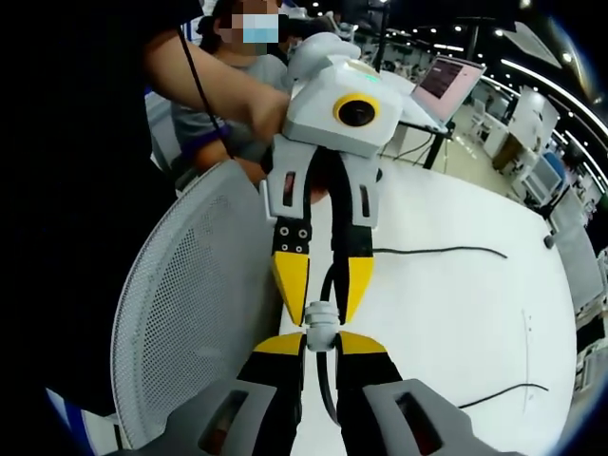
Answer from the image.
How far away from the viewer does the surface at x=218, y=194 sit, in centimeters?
around 24.0 centimeters
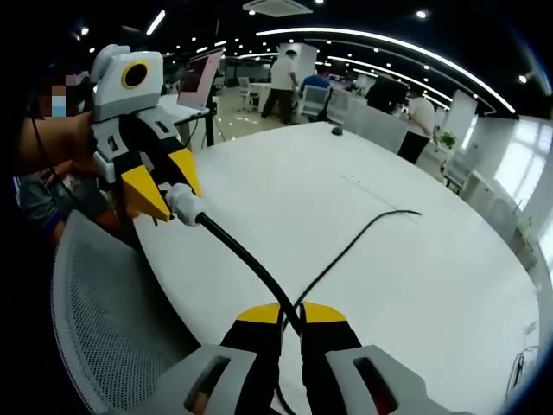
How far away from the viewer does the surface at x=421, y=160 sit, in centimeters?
around 244.5 centimeters
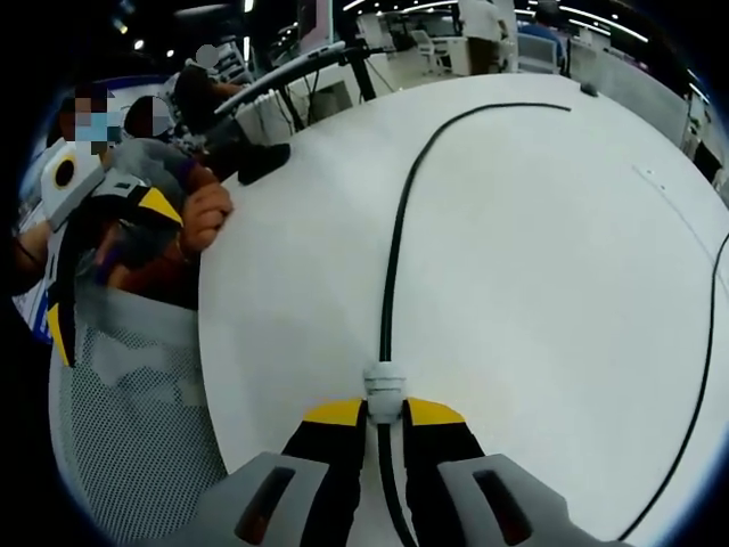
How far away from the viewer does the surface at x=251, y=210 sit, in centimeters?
around 28.4 centimeters
